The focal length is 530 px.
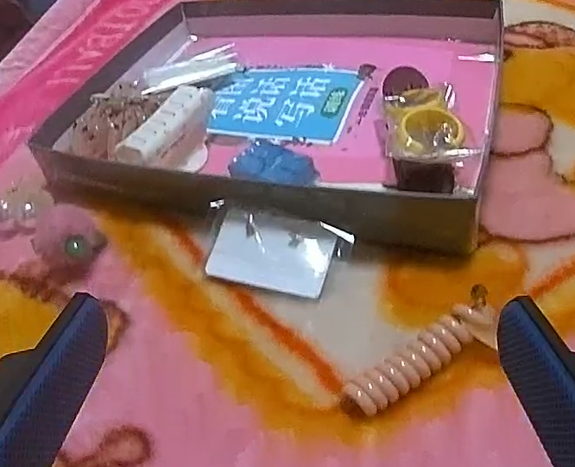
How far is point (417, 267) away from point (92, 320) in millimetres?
183

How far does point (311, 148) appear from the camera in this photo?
33.5 cm

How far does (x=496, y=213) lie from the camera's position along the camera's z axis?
274 millimetres

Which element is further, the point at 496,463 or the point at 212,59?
the point at 212,59

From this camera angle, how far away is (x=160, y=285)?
0.917ft

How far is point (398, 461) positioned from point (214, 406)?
81 mm

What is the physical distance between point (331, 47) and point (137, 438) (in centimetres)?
33.6

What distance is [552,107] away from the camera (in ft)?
1.04

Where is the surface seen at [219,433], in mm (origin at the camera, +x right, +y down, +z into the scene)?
(-29, 85, 212)

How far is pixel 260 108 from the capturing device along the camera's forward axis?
373 millimetres

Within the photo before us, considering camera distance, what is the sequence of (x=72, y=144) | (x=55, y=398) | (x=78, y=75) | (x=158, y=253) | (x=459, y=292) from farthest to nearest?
(x=78, y=75)
(x=72, y=144)
(x=158, y=253)
(x=459, y=292)
(x=55, y=398)

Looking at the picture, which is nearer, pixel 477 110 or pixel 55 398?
pixel 55 398

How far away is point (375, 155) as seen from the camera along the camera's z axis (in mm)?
317

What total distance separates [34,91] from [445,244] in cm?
44.0

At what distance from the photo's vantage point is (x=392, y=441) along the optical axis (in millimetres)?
198

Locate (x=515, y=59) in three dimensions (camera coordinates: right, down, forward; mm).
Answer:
(176, -130, 364)

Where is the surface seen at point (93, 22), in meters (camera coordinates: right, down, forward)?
(-0.240, -0.251, 0.580)

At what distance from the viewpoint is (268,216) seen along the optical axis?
28.3cm

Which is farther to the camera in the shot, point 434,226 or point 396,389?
point 434,226

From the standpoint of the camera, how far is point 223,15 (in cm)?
46.4

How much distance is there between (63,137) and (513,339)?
1.166 ft

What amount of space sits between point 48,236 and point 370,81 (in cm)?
24.5

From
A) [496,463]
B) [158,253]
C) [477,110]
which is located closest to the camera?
[496,463]
